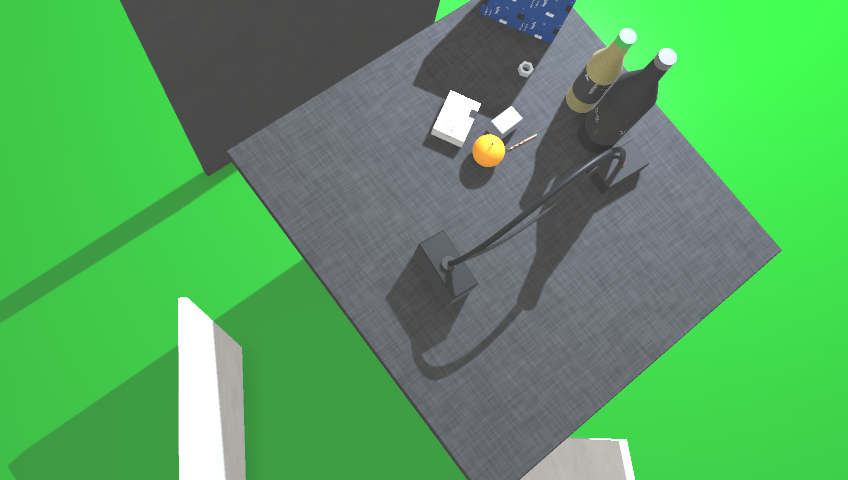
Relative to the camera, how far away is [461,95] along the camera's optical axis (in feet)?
4.29

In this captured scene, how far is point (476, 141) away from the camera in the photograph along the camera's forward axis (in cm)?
127.4

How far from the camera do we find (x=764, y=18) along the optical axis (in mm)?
2248

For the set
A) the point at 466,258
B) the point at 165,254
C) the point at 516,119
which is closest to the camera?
the point at 466,258

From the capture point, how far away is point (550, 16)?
132.0 centimetres

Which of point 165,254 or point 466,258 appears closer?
point 466,258

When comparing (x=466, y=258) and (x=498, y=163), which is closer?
(x=466, y=258)

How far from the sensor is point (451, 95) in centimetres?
130.6

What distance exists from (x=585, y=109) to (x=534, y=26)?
19.5 cm

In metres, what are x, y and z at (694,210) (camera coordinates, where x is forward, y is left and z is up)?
(1.338, -0.526, 0.057)

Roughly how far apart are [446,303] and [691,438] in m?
1.02

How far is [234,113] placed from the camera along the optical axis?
1663 mm

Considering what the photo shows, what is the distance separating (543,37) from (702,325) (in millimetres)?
1011

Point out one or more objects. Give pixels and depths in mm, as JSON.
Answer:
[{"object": "bottle", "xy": [624, 104], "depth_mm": 1163}, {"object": "box", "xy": [455, 118], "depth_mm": 1294}]

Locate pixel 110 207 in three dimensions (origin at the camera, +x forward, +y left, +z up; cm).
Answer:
(181.2, 82.5, 8.6)

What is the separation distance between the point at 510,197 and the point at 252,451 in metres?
0.93

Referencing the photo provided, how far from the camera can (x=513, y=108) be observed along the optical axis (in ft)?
4.27

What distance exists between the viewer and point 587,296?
126.4cm
